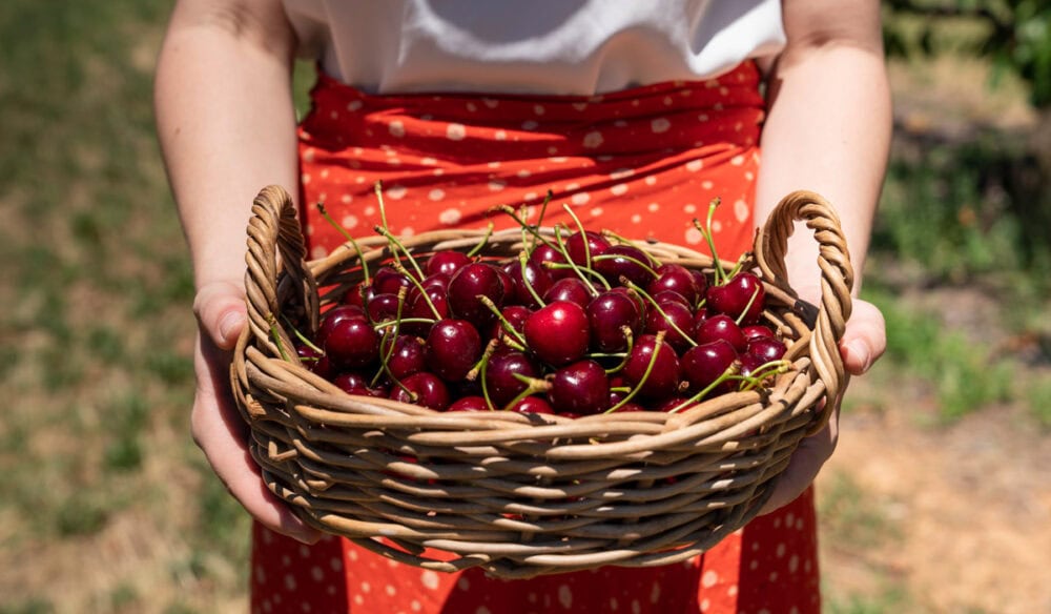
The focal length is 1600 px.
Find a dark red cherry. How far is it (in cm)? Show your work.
Location: (558, 332)
Edges: (526, 341), (588, 325)
Span in the image = √((588 - 526)² + (341 - 325)²) = 64 px
Actual span ≈ 2.6 cm
Distance from the camera = focal length · actual span / span in the image = 1600 · 2.6 / 64 = 65.0 cm
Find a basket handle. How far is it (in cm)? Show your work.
Location: (830, 281)
Edges: (797, 190), (826, 422)
Span in the image = √((826 - 797)² + (422 - 190)²) = 234 px
Actual span ≈ 9.2 cm
Distance from the camera = focal length · actual span / span in the image = 1600 · 9.2 / 234 = 62.9 cm
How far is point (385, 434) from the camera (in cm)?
58.8
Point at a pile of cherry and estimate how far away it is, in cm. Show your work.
Location: (545, 329)
Edges: (297, 338), (773, 329)
Span in the image = √((773 - 297)² + (338 - 329)²) = 476 px
Actual span ≈ 20.1 cm
Distance from the camera = focal length · actual span / span in the image = 1600 · 20.1 / 476 = 67.6 cm
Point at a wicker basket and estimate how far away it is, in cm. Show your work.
Location: (521, 455)
Edges: (244, 417), (820, 426)
Span in the image = √((820 - 244)² + (426 - 417)²) = 576 px
Actual span ≈ 21.8 cm
Distance from the camera = focal length · actual span / span in the image = 1600 · 21.8 / 576 = 60.6 cm
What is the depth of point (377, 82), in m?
0.773
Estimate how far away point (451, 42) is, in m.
0.727
